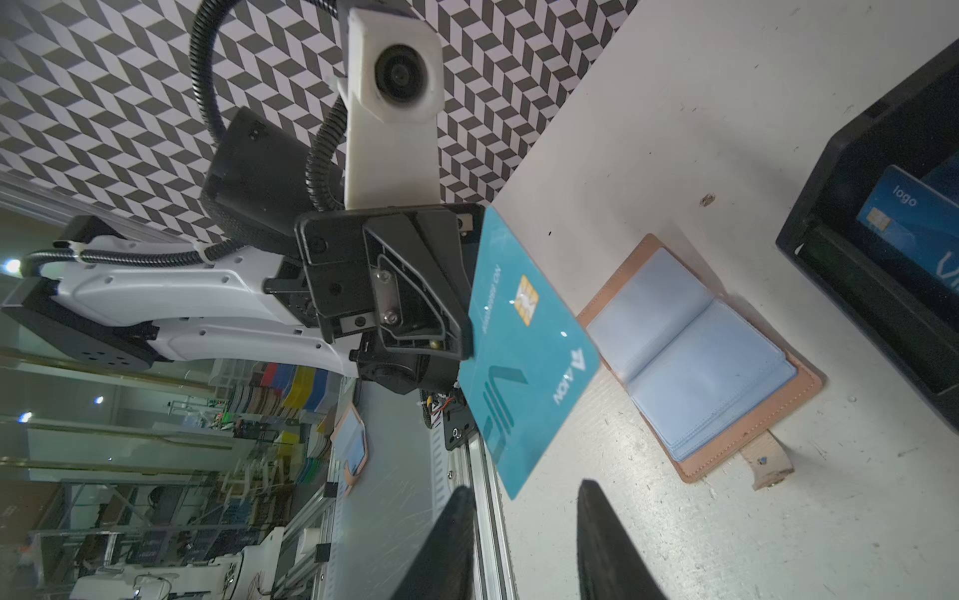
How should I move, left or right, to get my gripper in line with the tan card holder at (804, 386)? right
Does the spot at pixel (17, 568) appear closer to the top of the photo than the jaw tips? no
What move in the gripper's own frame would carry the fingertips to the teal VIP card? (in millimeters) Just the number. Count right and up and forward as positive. [8, 31, 14]
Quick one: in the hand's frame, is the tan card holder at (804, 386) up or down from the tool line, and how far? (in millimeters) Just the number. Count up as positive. -38
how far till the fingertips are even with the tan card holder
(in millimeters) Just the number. 98
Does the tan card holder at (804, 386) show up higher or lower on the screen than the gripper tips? higher
